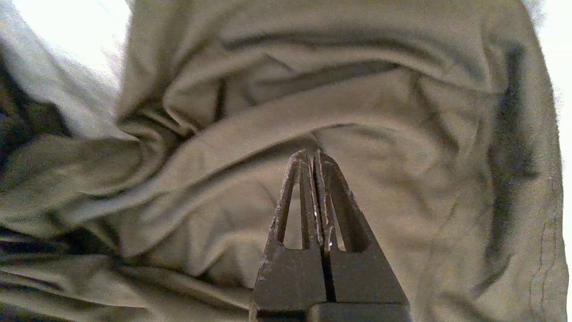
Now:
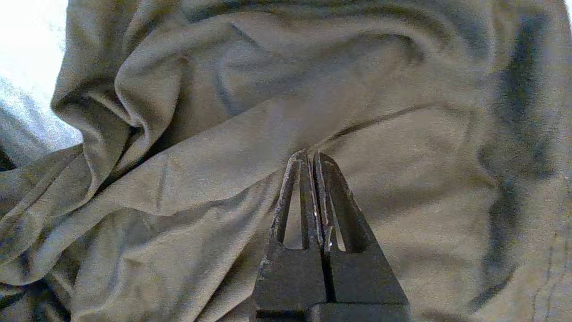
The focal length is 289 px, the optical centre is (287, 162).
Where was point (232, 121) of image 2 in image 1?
[267, 133]
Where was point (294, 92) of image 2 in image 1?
[319, 108]
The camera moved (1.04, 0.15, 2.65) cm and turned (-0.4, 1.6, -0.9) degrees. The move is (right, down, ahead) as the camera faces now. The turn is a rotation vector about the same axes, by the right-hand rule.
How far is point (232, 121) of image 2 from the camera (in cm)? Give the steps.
In image 1: (267, 133)
Lens distortion: small
Corrected for the turn = (267, 133) rotated by (0.4, -1.6, 0.9) degrees = (259, 131)
Disparity in x = 259 − 232 = 27 px
Pixels from centre = 259 − 287 = -28 px
Depth = (focal length × move right − pixels from centre × move ahead) / disparity = (289 × 1.04 − (-28) × 2.65) / 27 = (300.56 − (-74.2)) / 27 = 374.76 / 27 = 13.9 cm
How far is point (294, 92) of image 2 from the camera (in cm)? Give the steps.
In image 1: (319, 108)
Lens distortion: small
Corrected for the turn = (319, 108) rotated by (0.4, -1.6, 0.9) degrees = (312, 107)
Disparity in x = 312 − 294 = 18 px
Pixels from centre = 312 − 287 = 25 px
Depth = (focal length × move right − pixels from centre × move ahead) / disparity = (289 × 1.04 − 25 × 2.65) / 18 = (300.56 − 66.25) / 18 = 234.31 / 18 = 13.0 cm
